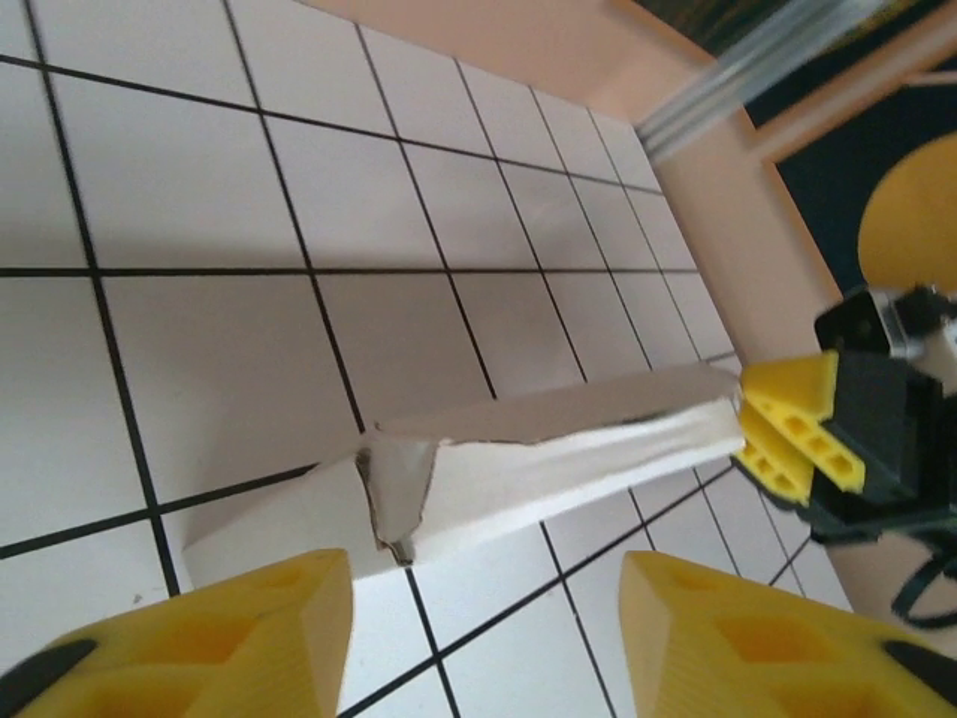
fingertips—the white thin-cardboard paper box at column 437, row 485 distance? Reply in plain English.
About 5.0 centimetres straight-line.
